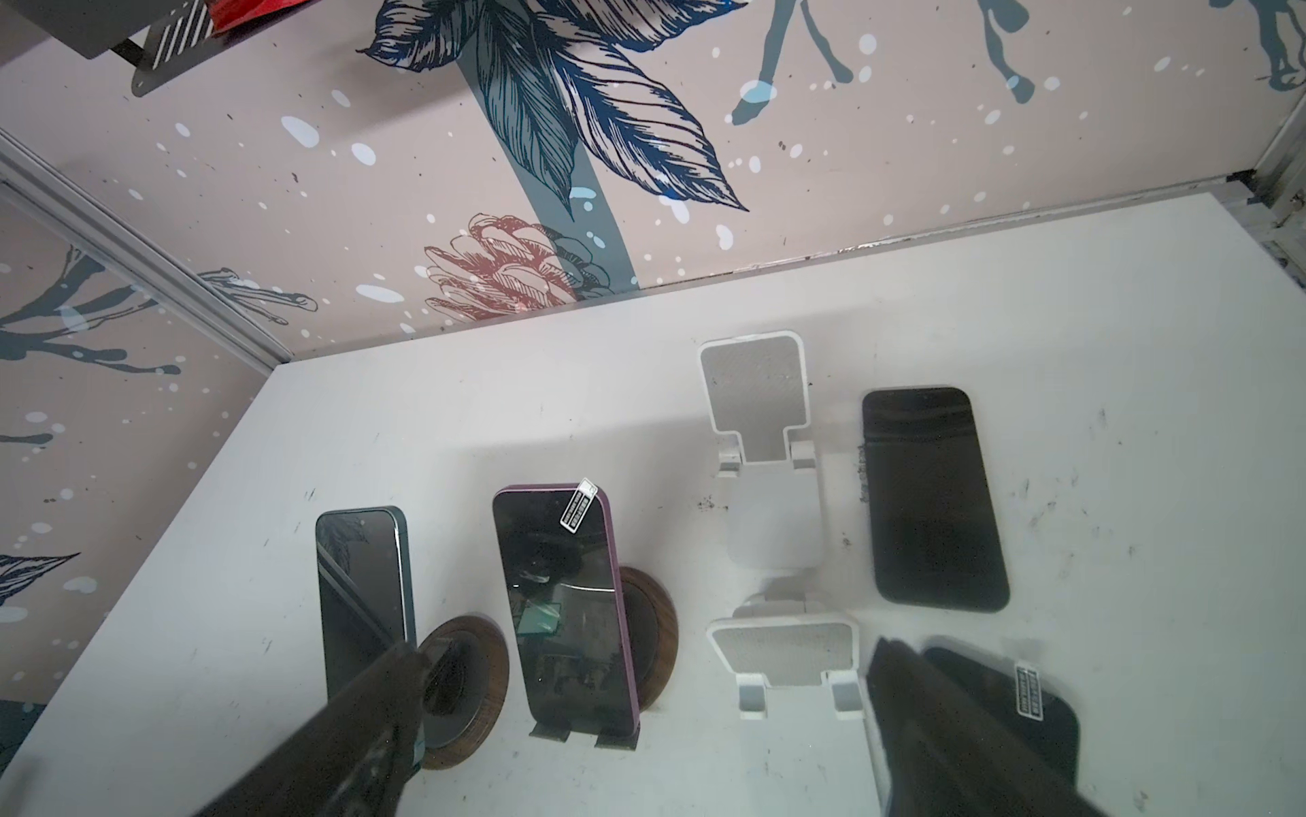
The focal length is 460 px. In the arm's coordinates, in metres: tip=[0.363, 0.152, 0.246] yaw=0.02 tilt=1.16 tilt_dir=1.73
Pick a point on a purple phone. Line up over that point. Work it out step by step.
Purple phone: pixel (560, 566)
Going straight down, the gripper lands at: (766, 745)
Gap right in the image ≈ -0.091 m
Gap up in the image ≈ 0.074 m
Image right, in the arm's axes = (cos(yaw), sin(yaw)) = (cos(0.02), sin(0.02)) = (1.000, 0.020)
Image up, in the arm's axes = (-sin(yaw), cos(yaw)) = (-0.020, 1.000)
Move = gap right * image right + gap up * image up = -0.091 * (1.000, 0.020) + 0.074 * (-0.020, 1.000) = (-0.092, 0.072) m
Goal = tip + move = (0.363, 0.152) + (-0.092, 0.072) = (0.271, 0.224) m
Length of the move = sqrt((-0.092)^2 + 0.072^2) = 0.117 m
Already lined up (within 0.02 m)? 0.117 >= 0.02, so no
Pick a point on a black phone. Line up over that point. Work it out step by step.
Black phone: pixel (936, 549)
Going straight down, the gripper lands at: (766, 745)
Gap right in the image ≈ 0.124 m
Gap up in the image ≈ 0.092 m
Image right, in the arm's axes = (cos(yaw), sin(yaw)) = (cos(0.02), sin(0.02)) = (1.000, 0.020)
Image up, in the arm's axes = (-sin(yaw), cos(yaw)) = (-0.020, 1.000)
Move = gap right * image right + gap up * image up = 0.124 * (1.000, 0.020) + 0.092 * (-0.020, 1.000) = (0.122, 0.094) m
Goal = tip + move = (0.363, 0.152) + (0.122, 0.094) = (0.485, 0.246) m
Length of the move = sqrt(0.122^2 + 0.094^2) = 0.154 m
Already lined up (within 0.02 m)? 0.154 >= 0.02, so no
